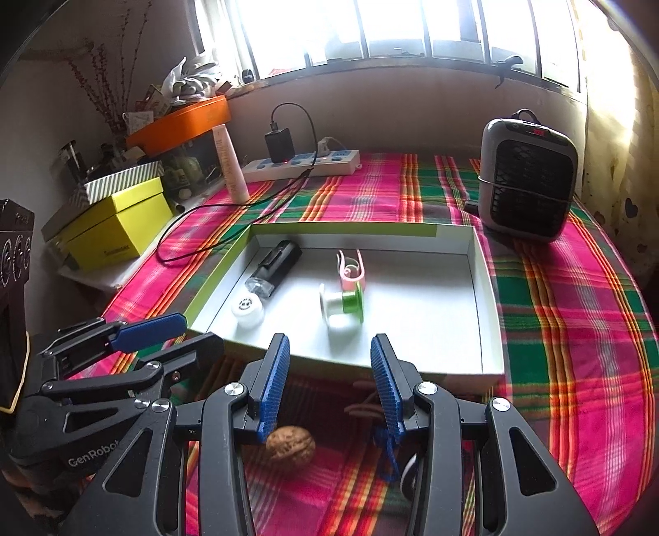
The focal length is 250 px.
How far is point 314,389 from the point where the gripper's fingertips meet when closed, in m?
0.057

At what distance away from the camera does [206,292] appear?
21.4 cm

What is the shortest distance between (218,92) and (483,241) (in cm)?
63.5

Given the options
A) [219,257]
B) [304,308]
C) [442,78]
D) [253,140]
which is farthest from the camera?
[253,140]

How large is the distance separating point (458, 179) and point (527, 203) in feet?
0.594

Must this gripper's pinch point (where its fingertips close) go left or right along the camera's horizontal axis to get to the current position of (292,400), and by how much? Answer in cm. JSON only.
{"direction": "left", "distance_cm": 2.6}

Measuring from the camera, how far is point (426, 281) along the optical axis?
0.214 metres

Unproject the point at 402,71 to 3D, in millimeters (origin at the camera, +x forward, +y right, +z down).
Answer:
(390, 159, -434)

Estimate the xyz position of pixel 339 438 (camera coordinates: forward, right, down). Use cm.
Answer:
(13.7, 0.8, 10.2)

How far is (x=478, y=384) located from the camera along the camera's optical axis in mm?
123

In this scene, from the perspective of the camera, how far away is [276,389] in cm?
8.5

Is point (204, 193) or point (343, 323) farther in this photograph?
point (204, 193)

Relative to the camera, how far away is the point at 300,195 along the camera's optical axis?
0.390m

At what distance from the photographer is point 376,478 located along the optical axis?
11.4 centimetres

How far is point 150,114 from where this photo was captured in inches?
14.64

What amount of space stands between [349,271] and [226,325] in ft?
0.404

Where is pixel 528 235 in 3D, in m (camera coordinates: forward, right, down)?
(0.215, 0.225, -0.046)

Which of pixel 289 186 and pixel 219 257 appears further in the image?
pixel 289 186

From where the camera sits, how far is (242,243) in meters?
0.265

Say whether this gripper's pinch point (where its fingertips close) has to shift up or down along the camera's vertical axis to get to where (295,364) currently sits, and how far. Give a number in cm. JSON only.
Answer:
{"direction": "down", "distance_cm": 2.1}

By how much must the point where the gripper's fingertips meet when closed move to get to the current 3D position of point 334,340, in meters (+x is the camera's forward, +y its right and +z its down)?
(0.061, 0.004, 0.013)

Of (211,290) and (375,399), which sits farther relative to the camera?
(211,290)

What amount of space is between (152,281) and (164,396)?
0.285m

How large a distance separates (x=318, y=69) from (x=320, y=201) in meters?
0.372

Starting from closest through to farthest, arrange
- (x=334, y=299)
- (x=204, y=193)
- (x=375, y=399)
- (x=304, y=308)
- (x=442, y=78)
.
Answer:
(x=375, y=399), (x=334, y=299), (x=304, y=308), (x=442, y=78), (x=204, y=193)

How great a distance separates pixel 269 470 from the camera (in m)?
0.125

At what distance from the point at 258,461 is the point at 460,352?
0.160m
